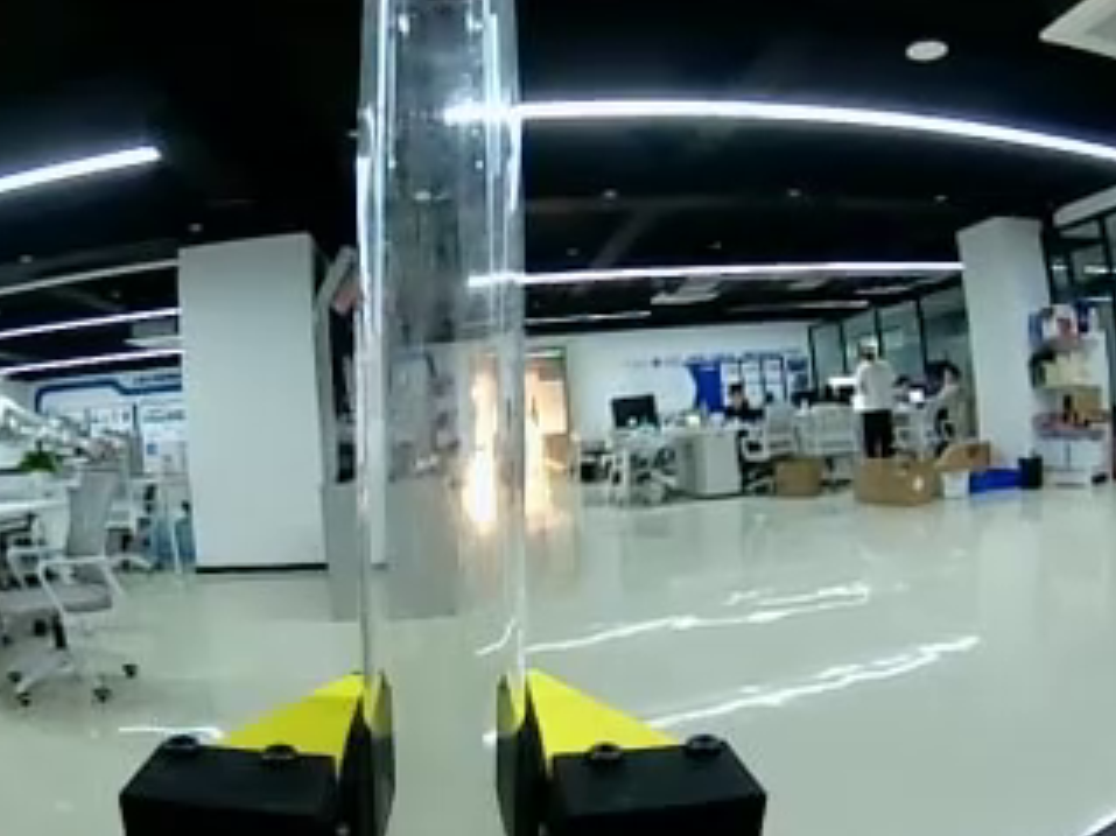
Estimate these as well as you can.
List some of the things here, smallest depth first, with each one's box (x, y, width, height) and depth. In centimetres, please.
1. cardboard box: [854, 458, 87, 49]; 522.7 cm
2. white office chair: [798, 402, 63, 74]; 549.4 cm
3. white office chair: [605, 427, 70, 80]; 549.9 cm
4. white office chair: [738, 406, 60, 87]; 552.5 cm
5. white desk: [672, 423, 70, 77]; 554.2 cm
6. cardboard box: [773, 458, 53, 39]; 562.3 cm

